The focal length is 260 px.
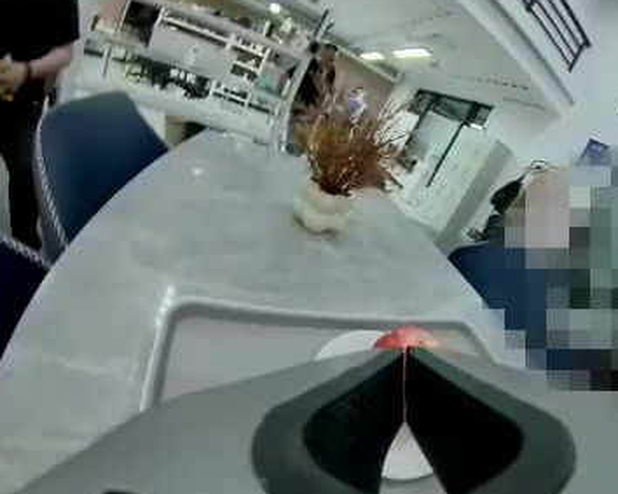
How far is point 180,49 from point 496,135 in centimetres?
425.3

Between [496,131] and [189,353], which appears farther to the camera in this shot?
[496,131]

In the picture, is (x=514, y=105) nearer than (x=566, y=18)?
No

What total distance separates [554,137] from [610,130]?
0.772 m

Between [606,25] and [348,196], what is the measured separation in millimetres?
4865

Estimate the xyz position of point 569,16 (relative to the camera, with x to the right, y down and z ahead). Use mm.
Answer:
(3009, -3025, 1504)

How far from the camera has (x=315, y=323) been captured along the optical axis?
0.290 metres

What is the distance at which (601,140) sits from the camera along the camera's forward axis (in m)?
1.672

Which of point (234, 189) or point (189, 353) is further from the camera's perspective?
point (234, 189)

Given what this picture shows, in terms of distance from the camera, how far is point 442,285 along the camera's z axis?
0.486m

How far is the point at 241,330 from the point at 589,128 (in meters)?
4.009

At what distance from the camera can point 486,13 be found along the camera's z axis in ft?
5.153

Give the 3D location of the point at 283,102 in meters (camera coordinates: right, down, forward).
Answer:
(-0.275, -1.225, 2.162)

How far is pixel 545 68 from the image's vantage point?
6.051ft

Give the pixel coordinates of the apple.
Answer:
(400, 343)

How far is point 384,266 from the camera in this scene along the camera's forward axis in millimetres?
482

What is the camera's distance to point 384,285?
430 millimetres

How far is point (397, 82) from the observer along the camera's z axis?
4.873 meters
